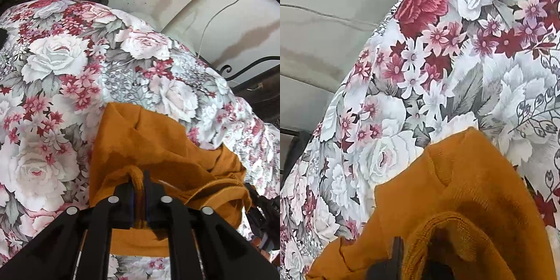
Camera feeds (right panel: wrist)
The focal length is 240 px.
The range from the camera to pixel <508, 45> is 13.7 centimetres.
From pixel <540, 141> to the garment seen at <458, 183> it is 5.2 centimetres.
Weighing the garment seen at <458, 183> against pixel <395, 152> for camera distance, the nearer is the garment seen at <458, 183>.
Along the camera's viewing axis, pixel <362, 40> is 64.0 centimetres out.
